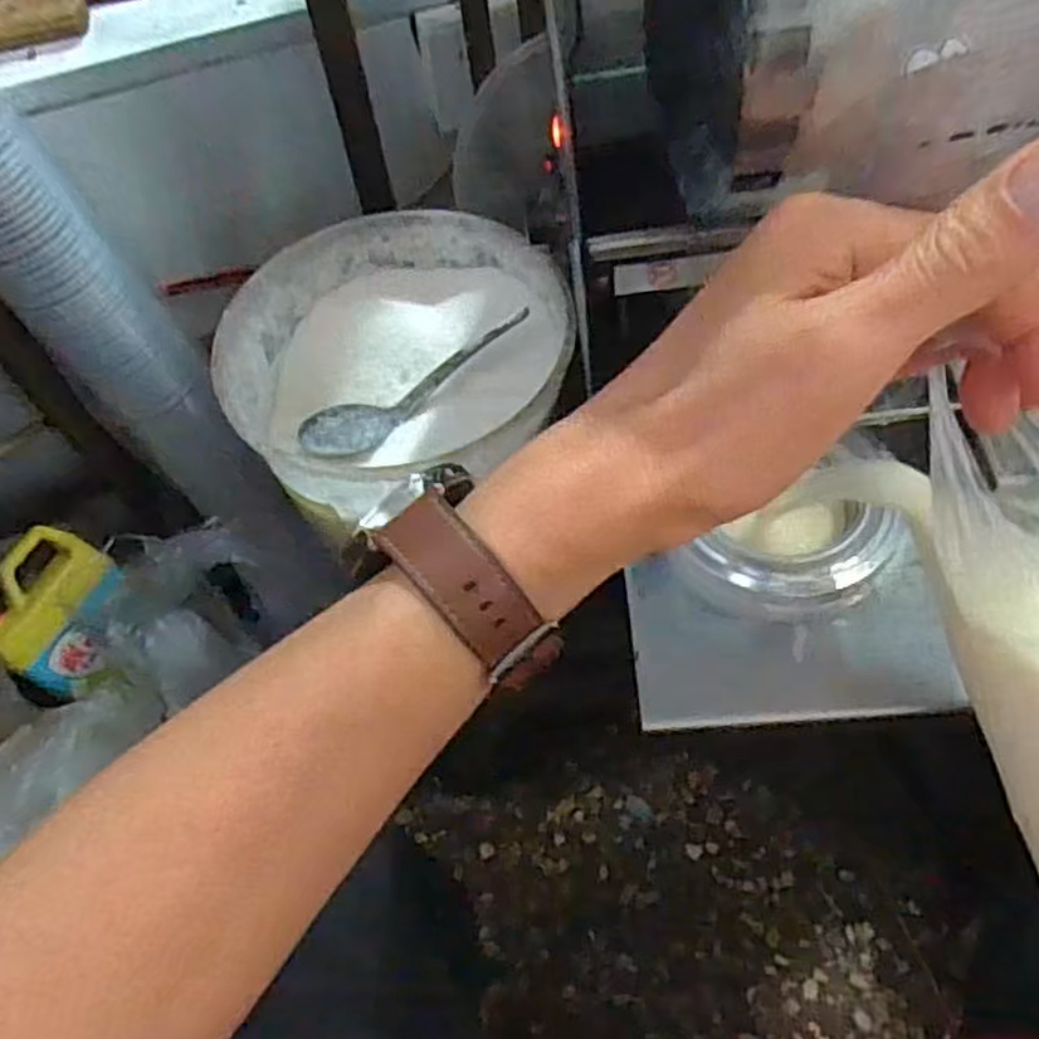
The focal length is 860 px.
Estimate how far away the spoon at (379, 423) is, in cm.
54.4
